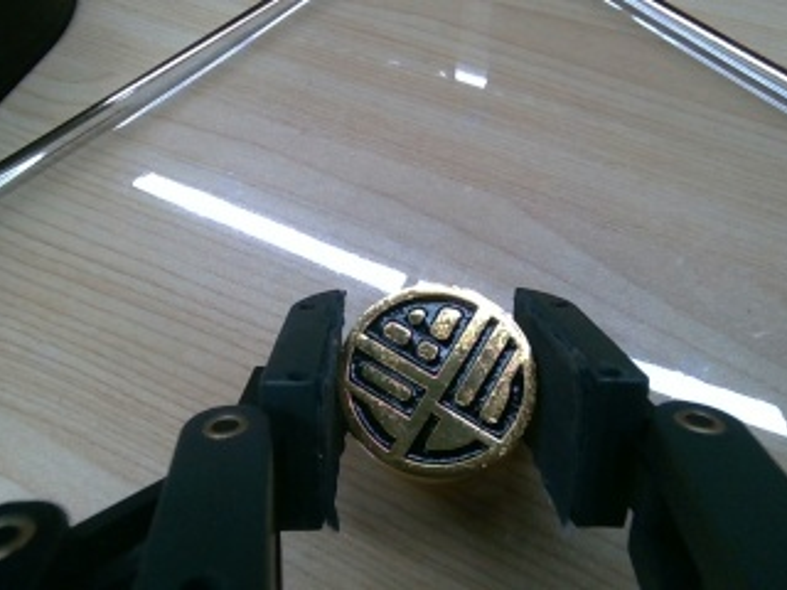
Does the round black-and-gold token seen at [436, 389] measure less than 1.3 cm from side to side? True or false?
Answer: false
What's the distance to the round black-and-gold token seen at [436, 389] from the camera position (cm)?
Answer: approximately 8.5 cm
